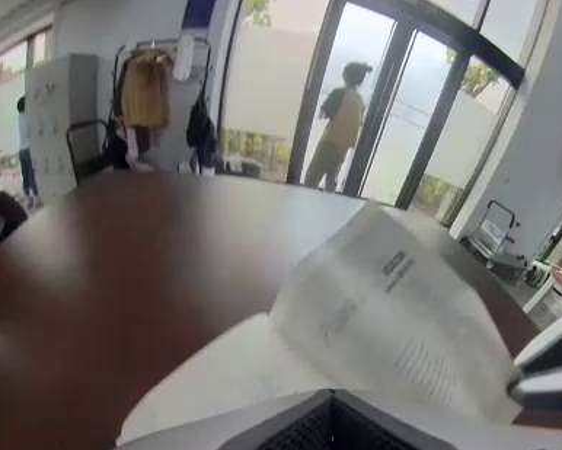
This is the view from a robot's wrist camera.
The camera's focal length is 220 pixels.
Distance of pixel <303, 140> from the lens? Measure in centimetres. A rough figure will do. 273 cm.
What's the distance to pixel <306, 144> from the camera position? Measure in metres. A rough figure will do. 2.75 m.
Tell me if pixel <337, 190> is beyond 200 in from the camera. No.
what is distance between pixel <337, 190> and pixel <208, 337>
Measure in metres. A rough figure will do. 2.93 m.
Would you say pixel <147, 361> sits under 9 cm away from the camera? No.
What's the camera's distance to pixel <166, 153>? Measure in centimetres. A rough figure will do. 261 cm.
